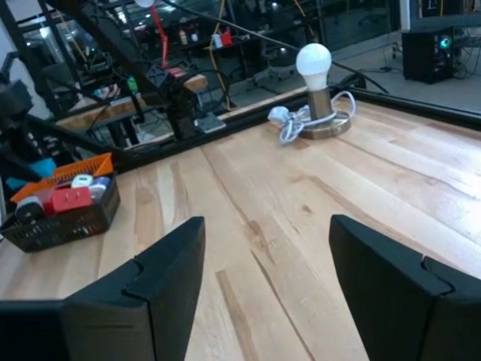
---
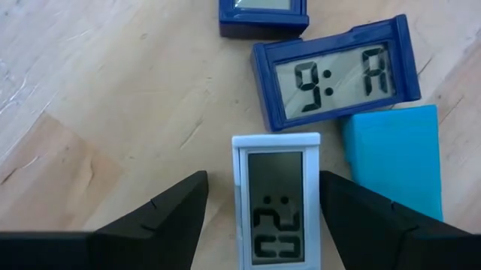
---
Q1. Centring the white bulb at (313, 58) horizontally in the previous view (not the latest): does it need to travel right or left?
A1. Left

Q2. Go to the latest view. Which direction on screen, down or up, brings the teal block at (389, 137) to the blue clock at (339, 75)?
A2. Up

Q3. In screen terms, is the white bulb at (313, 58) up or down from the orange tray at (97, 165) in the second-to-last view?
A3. Up

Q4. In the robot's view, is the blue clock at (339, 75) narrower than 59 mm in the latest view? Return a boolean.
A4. True

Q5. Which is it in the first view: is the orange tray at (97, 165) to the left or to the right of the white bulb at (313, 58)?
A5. Left

